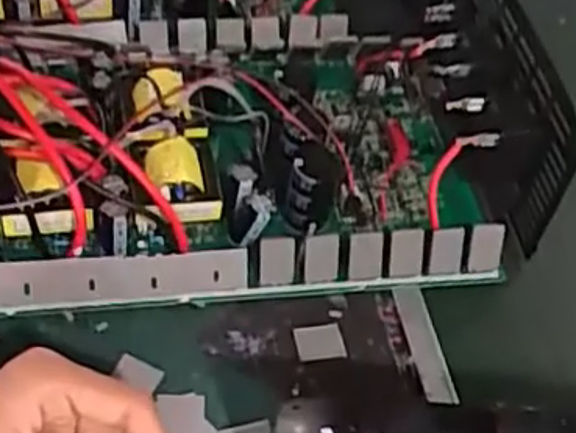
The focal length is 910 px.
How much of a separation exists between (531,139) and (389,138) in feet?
0.297

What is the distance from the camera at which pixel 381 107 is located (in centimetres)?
56.6

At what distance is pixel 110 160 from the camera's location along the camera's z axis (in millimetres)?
442

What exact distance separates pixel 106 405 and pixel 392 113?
296mm

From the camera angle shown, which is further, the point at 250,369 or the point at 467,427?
the point at 250,369

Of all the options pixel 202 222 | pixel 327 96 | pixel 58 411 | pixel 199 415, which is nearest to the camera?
pixel 58 411

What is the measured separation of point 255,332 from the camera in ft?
1.482

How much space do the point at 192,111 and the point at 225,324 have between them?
0.377ft

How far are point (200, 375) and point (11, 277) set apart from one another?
105mm

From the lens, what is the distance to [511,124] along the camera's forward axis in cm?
49.2

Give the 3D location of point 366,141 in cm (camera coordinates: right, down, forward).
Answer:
(4.5, -4.3, 54.4)

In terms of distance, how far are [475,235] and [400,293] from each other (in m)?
0.050

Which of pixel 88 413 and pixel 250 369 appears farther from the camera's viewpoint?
pixel 250 369

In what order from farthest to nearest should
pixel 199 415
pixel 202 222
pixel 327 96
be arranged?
pixel 327 96, pixel 202 222, pixel 199 415

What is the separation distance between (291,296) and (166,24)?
0.671 ft

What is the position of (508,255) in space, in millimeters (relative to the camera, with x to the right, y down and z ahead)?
(118, 22, 502)

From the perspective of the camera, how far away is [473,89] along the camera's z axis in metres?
0.517

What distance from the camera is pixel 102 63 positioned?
0.500m

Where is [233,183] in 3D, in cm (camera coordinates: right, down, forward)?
(-2.8, -1.7, 46.8)

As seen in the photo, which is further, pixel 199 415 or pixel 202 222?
pixel 202 222

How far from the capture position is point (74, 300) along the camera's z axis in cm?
44.3

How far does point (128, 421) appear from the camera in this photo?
343mm

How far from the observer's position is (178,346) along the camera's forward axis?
44.4 cm
